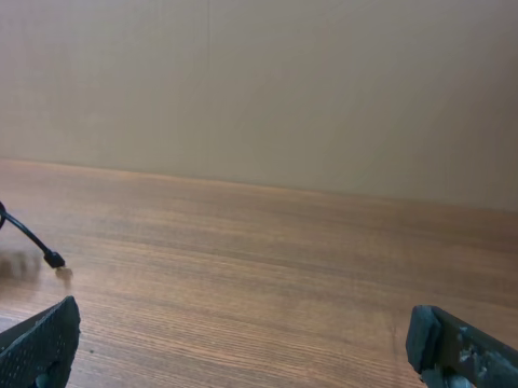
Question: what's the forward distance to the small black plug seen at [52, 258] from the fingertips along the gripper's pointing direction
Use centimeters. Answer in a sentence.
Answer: The small black plug seen at [52, 258] lies ahead of the gripper tips, along the gripper axis, by 26.2 cm.

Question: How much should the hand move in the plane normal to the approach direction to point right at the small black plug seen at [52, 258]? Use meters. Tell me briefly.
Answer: Shift 0.230 m to the left and 0.165 m down.

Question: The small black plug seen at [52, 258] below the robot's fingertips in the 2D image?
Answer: No.

